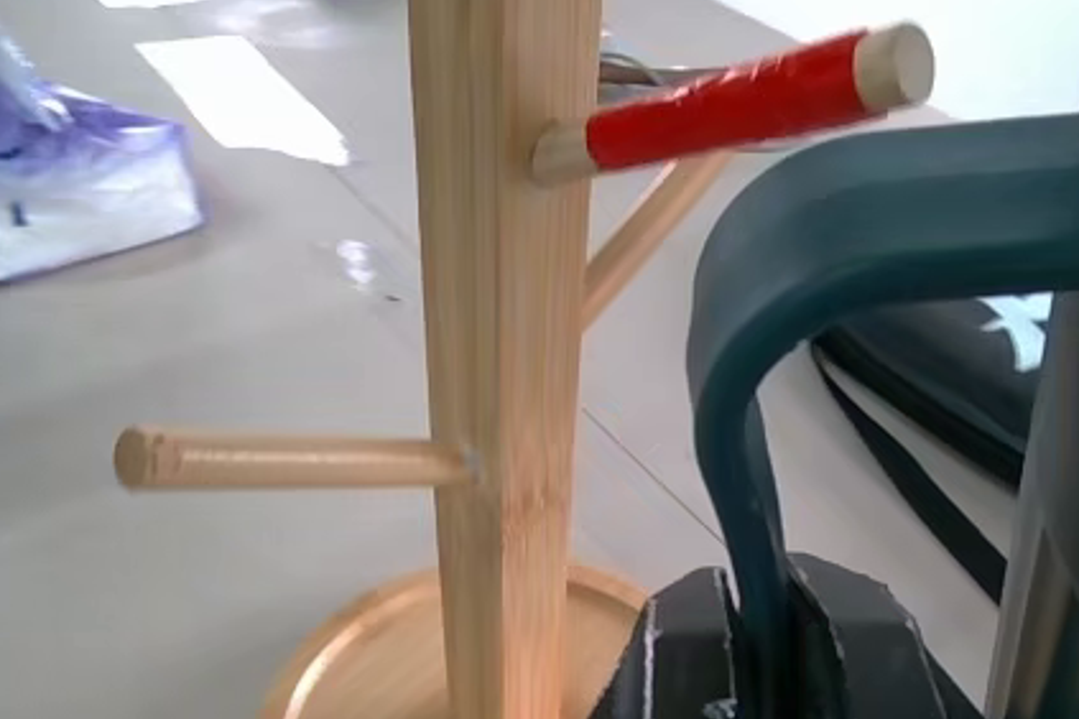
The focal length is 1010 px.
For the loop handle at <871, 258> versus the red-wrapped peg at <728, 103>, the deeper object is the red-wrapped peg.
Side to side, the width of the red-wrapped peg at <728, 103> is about 1.1 cm.
